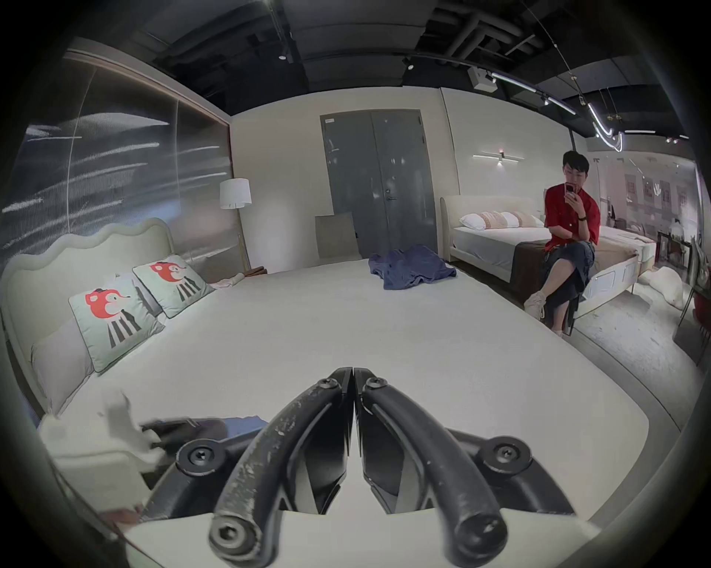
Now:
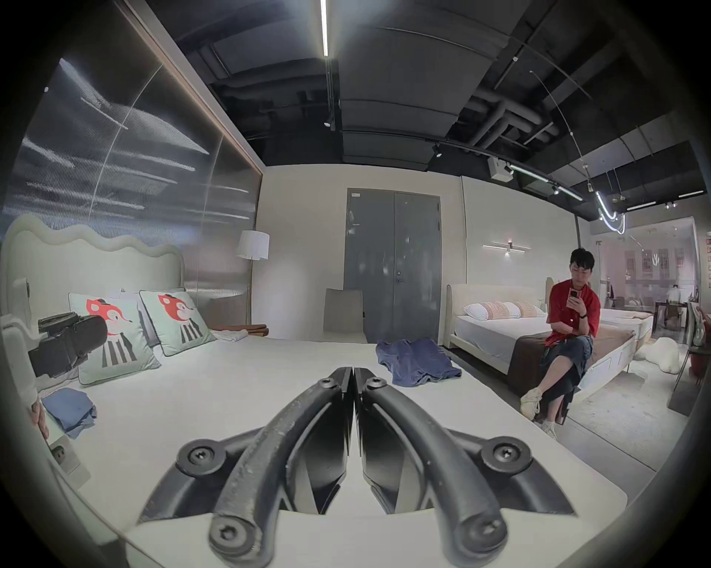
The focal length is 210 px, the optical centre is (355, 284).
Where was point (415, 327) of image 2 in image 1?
[413, 244]
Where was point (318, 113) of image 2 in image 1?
[272, 51]
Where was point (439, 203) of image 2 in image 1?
[419, 116]
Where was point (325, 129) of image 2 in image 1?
[282, 63]
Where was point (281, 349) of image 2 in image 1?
[276, 280]
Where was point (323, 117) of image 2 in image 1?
[277, 53]
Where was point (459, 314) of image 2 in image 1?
[456, 225]
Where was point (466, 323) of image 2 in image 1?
[464, 233]
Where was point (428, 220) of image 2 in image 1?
[410, 134]
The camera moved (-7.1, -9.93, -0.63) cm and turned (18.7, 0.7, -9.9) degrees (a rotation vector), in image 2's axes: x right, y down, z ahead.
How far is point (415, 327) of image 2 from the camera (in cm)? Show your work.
Match in image 1: (413, 244)
Lens distortion: small
With the camera's turn undone = (413, 244) rotated by (-18.7, -0.7, 9.9) degrees = (410, 323)
Parallax in x = 410 − 415 = -5 px, too small to triangulate
Estimated depth ≈ 297.4 cm
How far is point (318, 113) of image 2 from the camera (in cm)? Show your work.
Match in image 1: (272, 51)
Lens distortion: too large to triangulate
Estimated depth ≈ 263.9 cm
